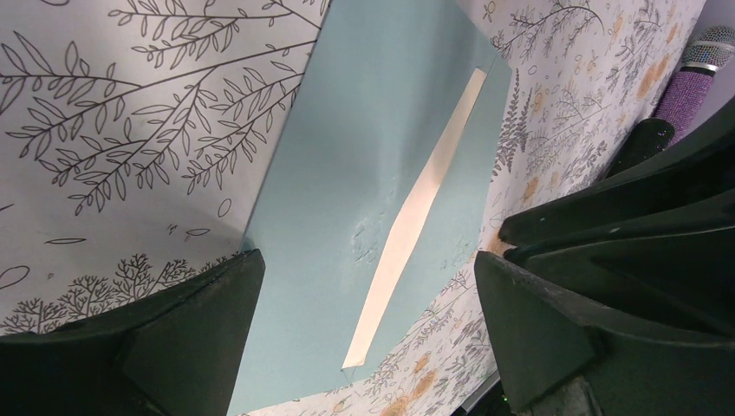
approach-axis distance from the jaw tips to the teal envelope ... 7cm
